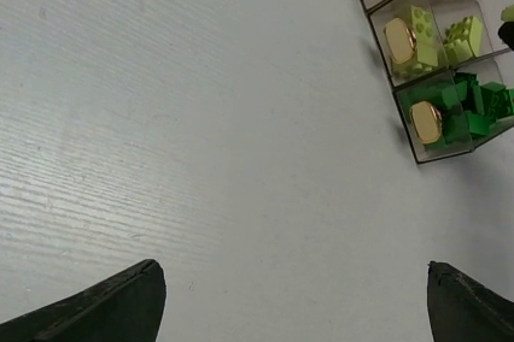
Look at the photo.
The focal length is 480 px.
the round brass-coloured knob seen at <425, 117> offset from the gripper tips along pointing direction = 27.0 cm
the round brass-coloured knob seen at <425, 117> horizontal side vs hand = right
